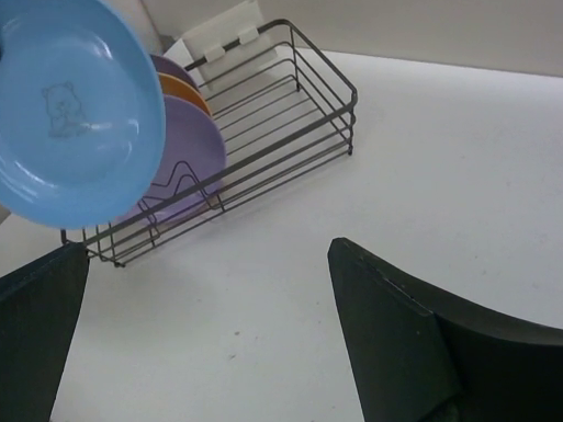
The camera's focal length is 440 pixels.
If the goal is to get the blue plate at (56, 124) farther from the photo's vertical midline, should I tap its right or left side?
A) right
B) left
A) right
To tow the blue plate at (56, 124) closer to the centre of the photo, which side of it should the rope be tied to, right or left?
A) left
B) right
B) right
